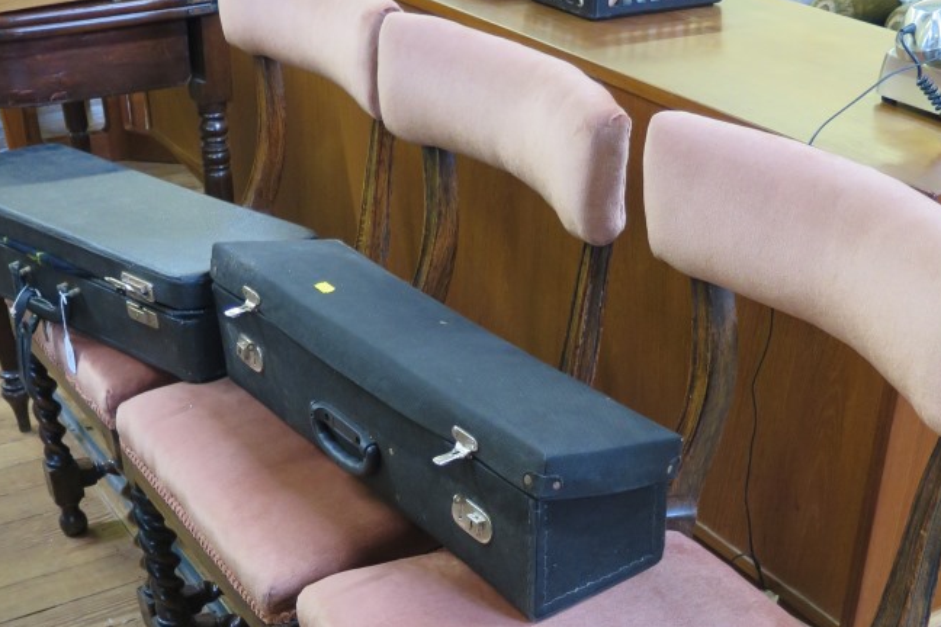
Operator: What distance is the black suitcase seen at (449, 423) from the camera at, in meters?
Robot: 1.78 meters
